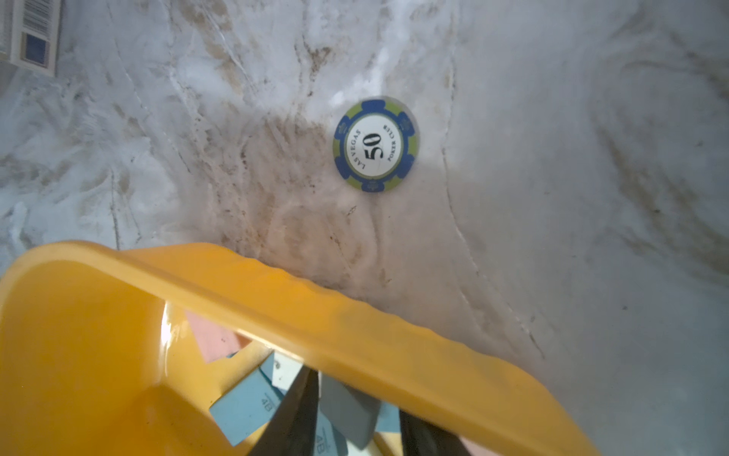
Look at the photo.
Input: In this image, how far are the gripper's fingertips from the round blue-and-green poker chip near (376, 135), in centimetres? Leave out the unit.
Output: 9.4
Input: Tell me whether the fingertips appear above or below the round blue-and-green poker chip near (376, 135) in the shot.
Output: below
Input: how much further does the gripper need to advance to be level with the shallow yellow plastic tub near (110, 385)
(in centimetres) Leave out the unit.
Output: 2.5
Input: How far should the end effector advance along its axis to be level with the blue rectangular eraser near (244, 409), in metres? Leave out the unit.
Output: 0.020
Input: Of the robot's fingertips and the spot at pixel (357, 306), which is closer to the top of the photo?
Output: the spot at pixel (357, 306)
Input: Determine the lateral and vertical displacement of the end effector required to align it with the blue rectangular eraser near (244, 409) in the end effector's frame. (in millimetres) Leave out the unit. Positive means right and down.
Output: -63, 57
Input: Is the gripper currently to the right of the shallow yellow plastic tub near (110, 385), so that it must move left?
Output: yes
